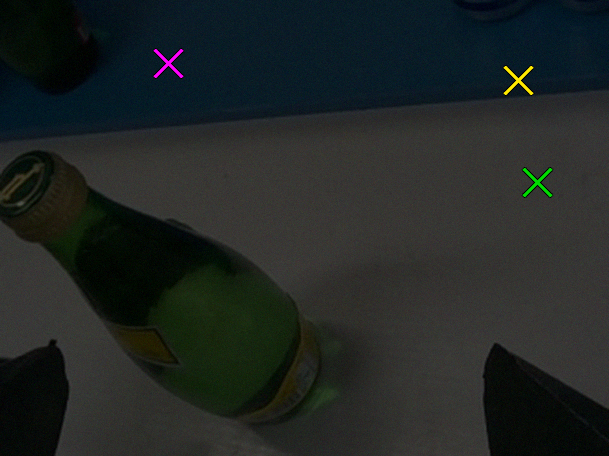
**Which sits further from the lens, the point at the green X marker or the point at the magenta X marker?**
the point at the magenta X marker

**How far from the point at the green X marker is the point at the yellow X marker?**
5.9 cm

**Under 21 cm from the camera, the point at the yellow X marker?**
no

